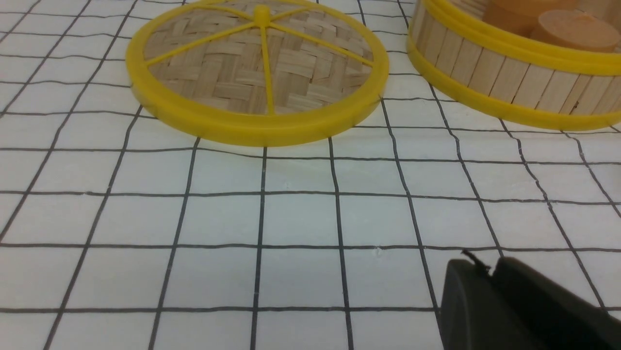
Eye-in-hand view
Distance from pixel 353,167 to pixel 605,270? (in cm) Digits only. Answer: 17.0
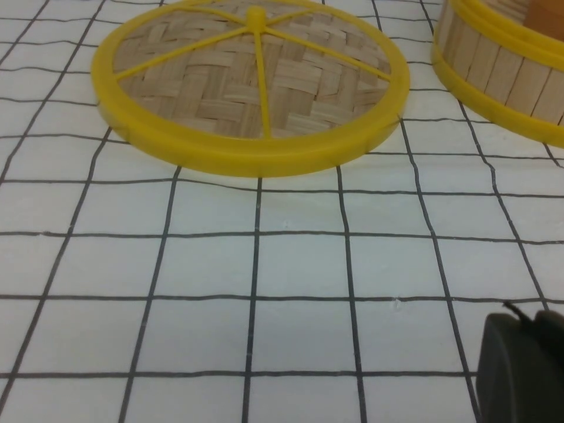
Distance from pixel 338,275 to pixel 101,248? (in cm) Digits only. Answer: 12.3
